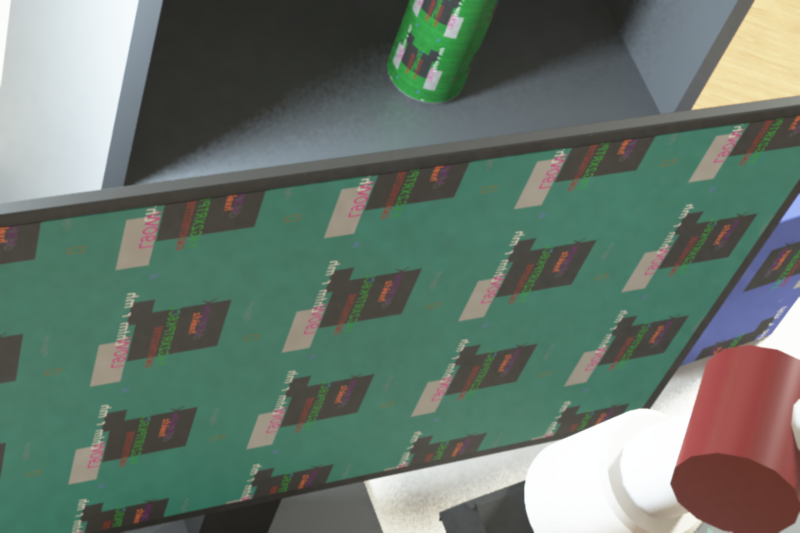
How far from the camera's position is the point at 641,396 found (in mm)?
1294

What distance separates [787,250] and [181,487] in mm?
504

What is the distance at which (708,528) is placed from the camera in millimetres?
1364

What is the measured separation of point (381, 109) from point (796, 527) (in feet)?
1.531

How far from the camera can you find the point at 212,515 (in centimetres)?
123.4

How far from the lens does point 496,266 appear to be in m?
1.060

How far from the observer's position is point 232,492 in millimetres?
1190

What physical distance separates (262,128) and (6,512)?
0.936 feet

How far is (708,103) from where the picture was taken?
2970 millimetres

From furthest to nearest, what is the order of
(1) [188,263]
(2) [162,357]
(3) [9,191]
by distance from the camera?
1. (3) [9,191]
2. (2) [162,357]
3. (1) [188,263]

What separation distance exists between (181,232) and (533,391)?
14.91 inches

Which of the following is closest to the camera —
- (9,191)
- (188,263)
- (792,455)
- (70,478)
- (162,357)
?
(792,455)

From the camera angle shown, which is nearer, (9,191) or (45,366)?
(45,366)

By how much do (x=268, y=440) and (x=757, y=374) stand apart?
15.76 inches

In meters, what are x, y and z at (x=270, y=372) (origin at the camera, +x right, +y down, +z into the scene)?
(-0.075, 0.062, 1.071)

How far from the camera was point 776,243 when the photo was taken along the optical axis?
135.5 cm

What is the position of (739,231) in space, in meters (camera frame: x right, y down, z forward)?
(0.208, -0.021, 1.132)

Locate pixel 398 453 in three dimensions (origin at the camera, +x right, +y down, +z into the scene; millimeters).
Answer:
(-1, 125, 1230)

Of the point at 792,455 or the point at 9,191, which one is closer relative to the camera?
the point at 792,455

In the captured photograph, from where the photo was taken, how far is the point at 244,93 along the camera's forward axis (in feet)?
3.878

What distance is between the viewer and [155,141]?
114.1cm

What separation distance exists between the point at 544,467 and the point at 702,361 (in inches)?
22.86

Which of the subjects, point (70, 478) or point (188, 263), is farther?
point (70, 478)
